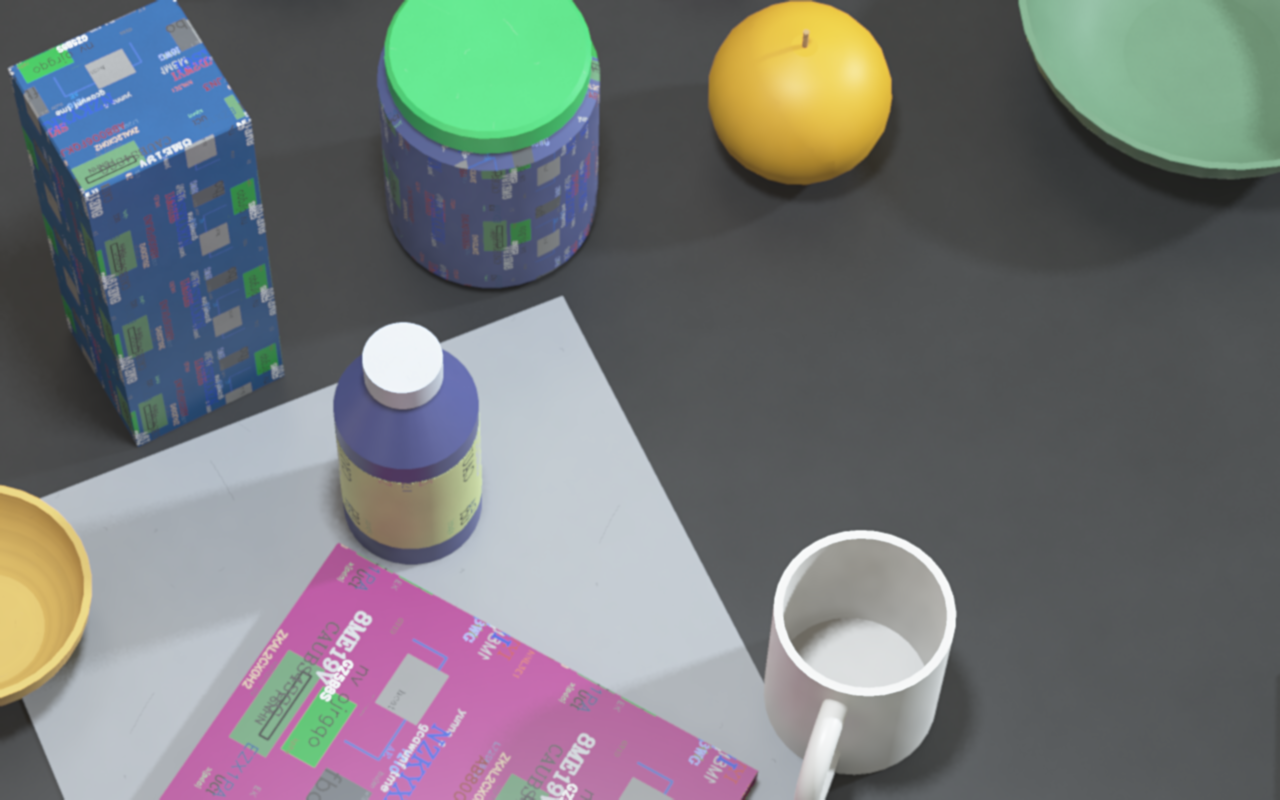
open gripper how much for the bottle? Tell me briefly. Answer: The bottle measures 0.05m across.
how far is it the box located at 152,217 to the mug located at 860,640
Use a full sentence. Answer: The segment joining the box located at 152,217 and the mug located at 860,640 has a length of 0.33m.
How much distance separates the camera from the bottle? Tell me briefly. Answer: The camera is separated from the bottle by 1.39m.
